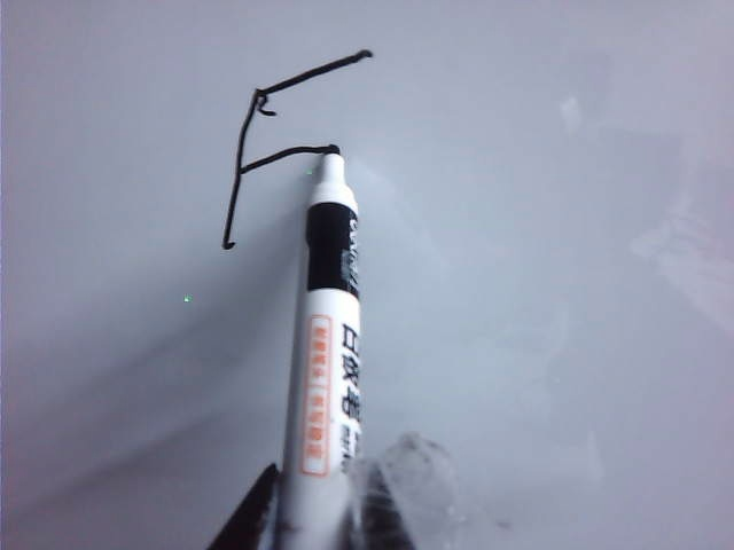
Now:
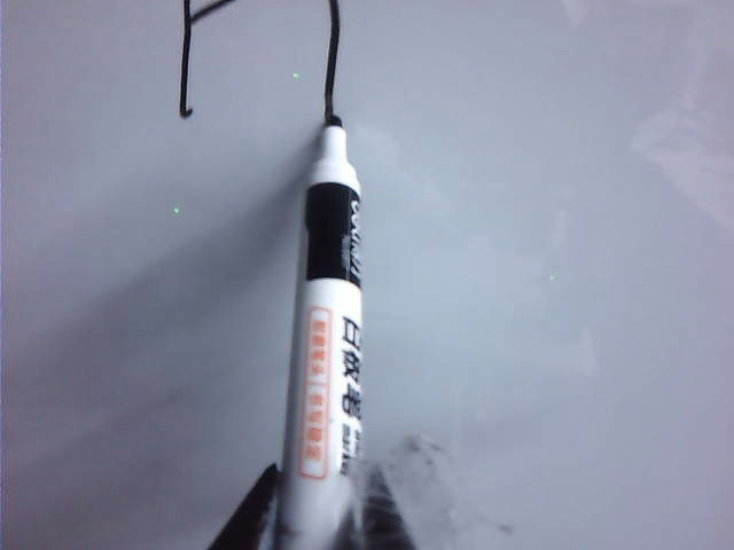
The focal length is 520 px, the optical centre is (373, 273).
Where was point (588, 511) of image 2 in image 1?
out of view
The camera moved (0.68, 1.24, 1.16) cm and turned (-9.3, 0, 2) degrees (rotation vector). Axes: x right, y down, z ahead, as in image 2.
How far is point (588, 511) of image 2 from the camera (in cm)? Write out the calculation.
Match in image 1: out of view, so can't triangulate
Depth by eye: about 19.9 cm
